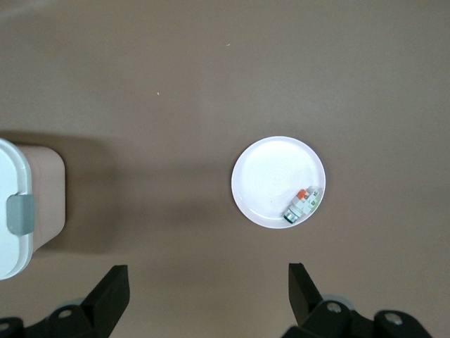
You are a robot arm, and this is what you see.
Prompt: Compute the distance along the gripper's forward axis from the finger tips to the pink plate @ x=267, y=177. Give it in centimetres.
Response: 38.9 cm.

Prompt: Before grasping the pink plate @ x=267, y=177, does the gripper need to go left?
Response: No.

Prompt: Sideways move to line up with the box @ x=14, y=212, please. Give it in centimetres.
Response: Left 32.2 cm.

Prompt: how far forward must the claw go to be level with the box @ x=14, y=212
Give it in centimetres.
Response: 26.3 cm.

